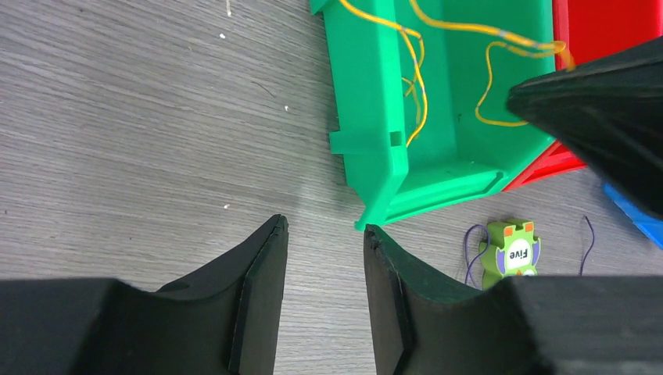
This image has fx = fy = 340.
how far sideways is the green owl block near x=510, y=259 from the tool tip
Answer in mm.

155 millimeters right, more or less.

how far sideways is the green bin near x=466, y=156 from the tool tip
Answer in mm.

109 millimeters right, more or less.

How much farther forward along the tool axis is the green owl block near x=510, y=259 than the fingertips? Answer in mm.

54 millimeters or so.

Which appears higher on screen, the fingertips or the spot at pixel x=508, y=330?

In the frame, the fingertips appear higher than the spot at pixel x=508, y=330.

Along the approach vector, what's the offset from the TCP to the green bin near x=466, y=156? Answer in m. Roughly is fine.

Approx. 0.11 meters.

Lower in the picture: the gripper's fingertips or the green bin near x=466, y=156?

The gripper's fingertips are lower in the picture.

